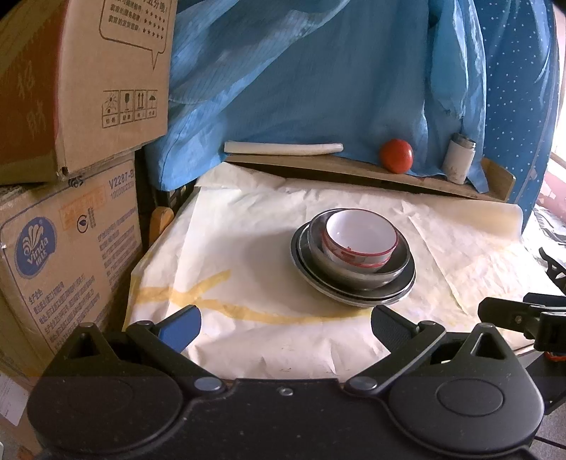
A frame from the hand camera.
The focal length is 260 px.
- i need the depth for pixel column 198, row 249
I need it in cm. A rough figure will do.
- about 31cm
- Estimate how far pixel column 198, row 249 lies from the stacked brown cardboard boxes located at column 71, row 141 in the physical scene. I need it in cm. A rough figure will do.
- about 21cm
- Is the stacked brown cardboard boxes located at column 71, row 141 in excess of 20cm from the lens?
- no
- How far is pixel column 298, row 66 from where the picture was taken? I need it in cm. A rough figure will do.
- about 40cm
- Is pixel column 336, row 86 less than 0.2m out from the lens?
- no
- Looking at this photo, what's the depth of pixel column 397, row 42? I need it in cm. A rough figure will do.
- about 36cm
